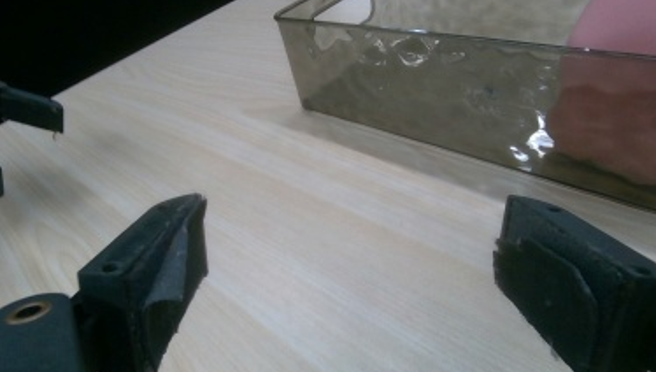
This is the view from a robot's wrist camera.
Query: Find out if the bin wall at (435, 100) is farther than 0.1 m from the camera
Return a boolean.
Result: True
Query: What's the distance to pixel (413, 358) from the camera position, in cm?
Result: 15.9 cm.
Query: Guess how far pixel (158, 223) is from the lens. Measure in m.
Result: That's 0.079 m.
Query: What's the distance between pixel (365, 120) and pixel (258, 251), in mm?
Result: I get 124 mm.
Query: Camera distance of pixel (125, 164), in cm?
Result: 31.2 cm.
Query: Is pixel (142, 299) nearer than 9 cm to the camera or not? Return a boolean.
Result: True
